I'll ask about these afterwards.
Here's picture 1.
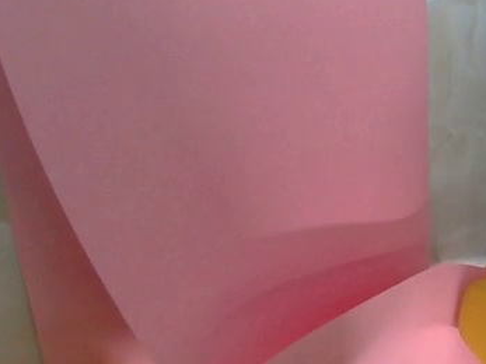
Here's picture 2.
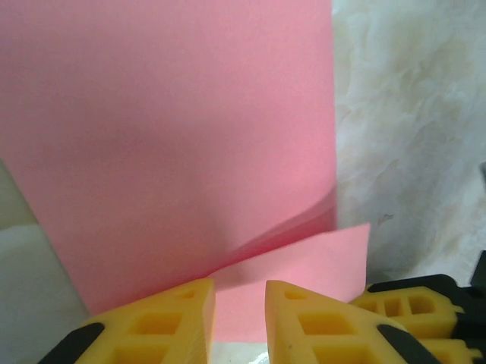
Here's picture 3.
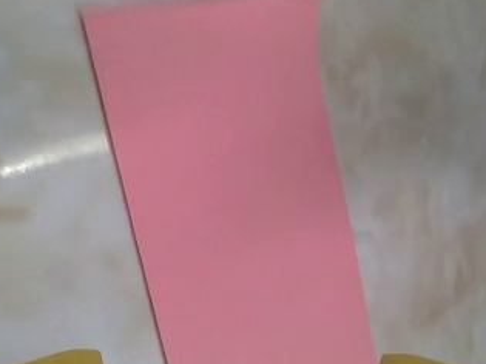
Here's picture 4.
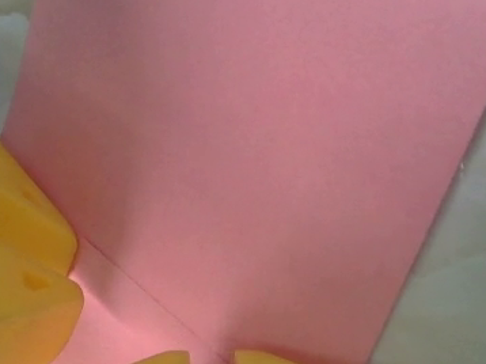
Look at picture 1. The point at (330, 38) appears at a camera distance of 5 in.
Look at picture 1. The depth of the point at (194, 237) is 4 in.
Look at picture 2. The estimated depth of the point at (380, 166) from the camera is 5 in.
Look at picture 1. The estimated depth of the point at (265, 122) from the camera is 4 in.
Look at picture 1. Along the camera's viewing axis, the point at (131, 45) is 4 in out.
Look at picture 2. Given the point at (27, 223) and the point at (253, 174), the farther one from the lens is the point at (253, 174).
